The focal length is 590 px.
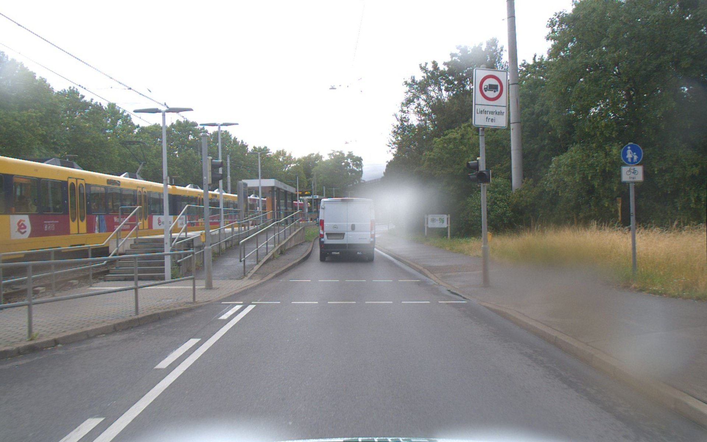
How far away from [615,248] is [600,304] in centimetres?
451

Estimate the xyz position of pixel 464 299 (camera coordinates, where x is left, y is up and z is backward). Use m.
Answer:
(-1.94, -1.44, -10.99)

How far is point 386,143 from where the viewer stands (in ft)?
140

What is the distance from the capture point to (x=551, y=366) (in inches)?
241

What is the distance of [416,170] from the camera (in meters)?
35.8

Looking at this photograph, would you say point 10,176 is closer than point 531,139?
Yes

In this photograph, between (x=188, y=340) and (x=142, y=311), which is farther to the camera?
(x=142, y=311)

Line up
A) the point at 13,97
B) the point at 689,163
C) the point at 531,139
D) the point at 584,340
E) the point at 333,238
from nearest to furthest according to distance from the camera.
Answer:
1. the point at 584,340
2. the point at 333,238
3. the point at 689,163
4. the point at 531,139
5. the point at 13,97

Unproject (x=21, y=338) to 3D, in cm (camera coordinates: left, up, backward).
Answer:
(404, -138, -711)

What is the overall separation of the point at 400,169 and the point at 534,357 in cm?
3740

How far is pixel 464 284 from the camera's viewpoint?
43.6 ft

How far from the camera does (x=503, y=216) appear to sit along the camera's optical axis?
2907 centimetres

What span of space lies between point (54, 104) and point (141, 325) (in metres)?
57.9

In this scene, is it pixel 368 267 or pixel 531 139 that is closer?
pixel 368 267

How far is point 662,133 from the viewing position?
81.9 feet

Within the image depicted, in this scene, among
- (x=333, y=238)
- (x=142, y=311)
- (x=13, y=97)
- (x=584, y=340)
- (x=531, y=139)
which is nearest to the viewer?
(x=584, y=340)

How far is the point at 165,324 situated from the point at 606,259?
9745 mm

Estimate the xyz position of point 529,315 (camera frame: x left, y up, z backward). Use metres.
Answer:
(-2.45, -1.35, -8.56)

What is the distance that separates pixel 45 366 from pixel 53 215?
54.6 ft

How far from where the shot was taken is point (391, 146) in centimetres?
4290

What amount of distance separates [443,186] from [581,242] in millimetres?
17513

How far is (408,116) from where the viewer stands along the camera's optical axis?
42.5 meters

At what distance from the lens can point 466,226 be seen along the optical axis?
3224 cm
